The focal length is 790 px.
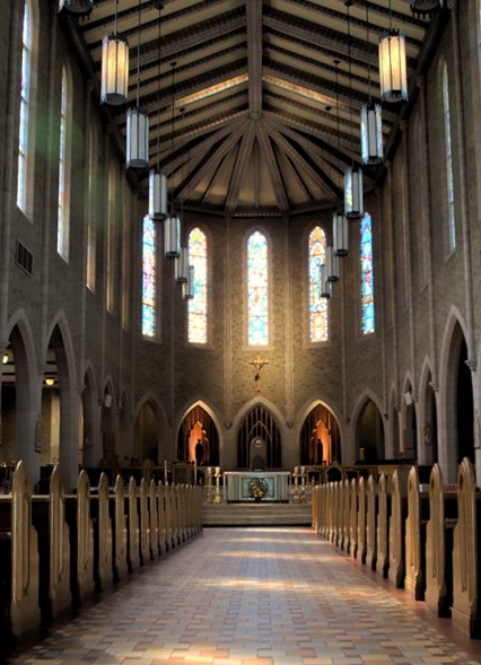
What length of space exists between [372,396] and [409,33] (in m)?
11.4

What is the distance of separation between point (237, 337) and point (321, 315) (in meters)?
3.02

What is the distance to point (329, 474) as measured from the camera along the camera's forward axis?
22927mm

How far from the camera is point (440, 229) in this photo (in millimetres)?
17621

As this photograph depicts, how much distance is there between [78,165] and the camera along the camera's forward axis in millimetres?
18207

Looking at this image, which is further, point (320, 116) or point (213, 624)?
point (320, 116)

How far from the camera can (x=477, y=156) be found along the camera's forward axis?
1482 centimetres

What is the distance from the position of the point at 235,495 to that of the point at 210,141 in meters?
11.4

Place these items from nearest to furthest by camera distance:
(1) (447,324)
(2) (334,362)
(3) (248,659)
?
(3) (248,659)
(1) (447,324)
(2) (334,362)

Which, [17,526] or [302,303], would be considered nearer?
[17,526]

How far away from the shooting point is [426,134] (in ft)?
61.1

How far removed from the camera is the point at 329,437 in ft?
90.1

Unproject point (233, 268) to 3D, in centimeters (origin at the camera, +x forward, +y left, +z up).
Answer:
(2846, 26, 228)

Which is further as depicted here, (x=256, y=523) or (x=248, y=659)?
(x=256, y=523)

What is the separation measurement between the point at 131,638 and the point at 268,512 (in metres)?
15.3

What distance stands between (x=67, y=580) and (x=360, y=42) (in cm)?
1598

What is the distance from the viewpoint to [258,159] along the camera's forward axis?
2726 centimetres

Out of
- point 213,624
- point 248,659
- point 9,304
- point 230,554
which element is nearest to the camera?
point 248,659

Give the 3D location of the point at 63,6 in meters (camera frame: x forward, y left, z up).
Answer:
(8.09, 1.75, 3.22)

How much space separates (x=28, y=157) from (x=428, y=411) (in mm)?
10823

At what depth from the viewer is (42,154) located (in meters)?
15.5

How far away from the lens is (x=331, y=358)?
2702 cm

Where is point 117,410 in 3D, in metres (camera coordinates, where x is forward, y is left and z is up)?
(22.44, 3.47, -2.21)
